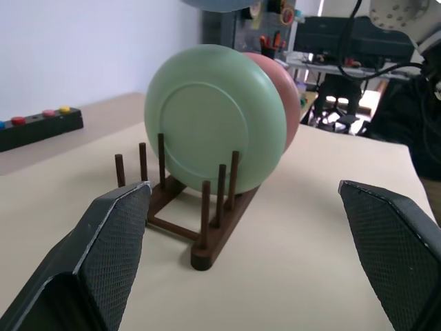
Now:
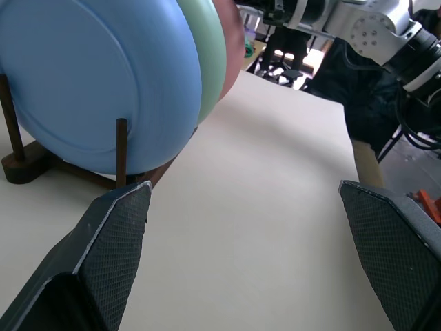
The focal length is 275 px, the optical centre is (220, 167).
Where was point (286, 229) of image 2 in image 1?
[358, 273]
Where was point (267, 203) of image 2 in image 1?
[334, 247]
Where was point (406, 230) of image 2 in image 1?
on the gripper
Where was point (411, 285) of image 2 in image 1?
on the gripper
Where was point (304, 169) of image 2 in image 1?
hidden
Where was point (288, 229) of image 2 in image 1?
[359, 274]
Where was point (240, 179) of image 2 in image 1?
[305, 224]
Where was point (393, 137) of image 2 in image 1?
out of view
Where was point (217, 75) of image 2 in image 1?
[278, 132]
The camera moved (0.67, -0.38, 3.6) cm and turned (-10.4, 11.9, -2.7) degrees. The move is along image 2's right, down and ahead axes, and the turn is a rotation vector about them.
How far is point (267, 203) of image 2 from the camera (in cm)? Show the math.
Same point in image 1: (334, 247)
Lens distortion: small
Corrected for the turn = (334, 247) rotated by (10.4, -11.9, 2.7) degrees = (266, 195)
Shift in y = 195 − 203 = -8 px, too small to triangulate
Depth ≈ 30.3 cm
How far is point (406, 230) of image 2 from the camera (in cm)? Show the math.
Same point in image 1: it moves with the camera, so can't triangulate
Depth ≈ 6.6 cm
